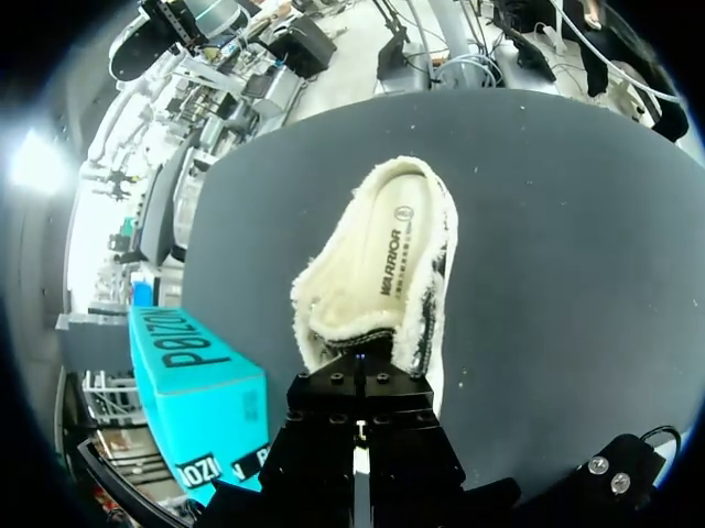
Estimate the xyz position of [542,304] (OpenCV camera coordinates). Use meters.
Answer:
(0.142, 0.026, 0.138)

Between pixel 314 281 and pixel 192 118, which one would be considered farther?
pixel 192 118

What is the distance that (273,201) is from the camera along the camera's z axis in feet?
0.991

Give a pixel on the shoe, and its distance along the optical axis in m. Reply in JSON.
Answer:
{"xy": [381, 264], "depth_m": 0.154}

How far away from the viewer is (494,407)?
5.68 inches

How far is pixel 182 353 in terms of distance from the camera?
24.2cm

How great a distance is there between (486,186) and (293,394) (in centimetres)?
20.2

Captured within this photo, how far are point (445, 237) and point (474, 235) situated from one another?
6.7cm

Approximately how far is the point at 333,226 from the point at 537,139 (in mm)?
231

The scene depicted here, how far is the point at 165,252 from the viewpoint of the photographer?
84.4 centimetres

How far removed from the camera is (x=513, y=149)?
15.7 cm

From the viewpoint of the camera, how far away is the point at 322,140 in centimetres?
27.2

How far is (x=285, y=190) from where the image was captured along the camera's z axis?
11.50 inches

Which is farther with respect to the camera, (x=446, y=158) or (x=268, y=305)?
(x=268, y=305)

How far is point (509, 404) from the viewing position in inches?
5.44

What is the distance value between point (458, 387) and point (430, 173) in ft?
0.553

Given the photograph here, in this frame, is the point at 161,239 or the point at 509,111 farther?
the point at 161,239

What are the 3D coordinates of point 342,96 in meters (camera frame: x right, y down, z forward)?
(-0.119, -1.198, 1.269)
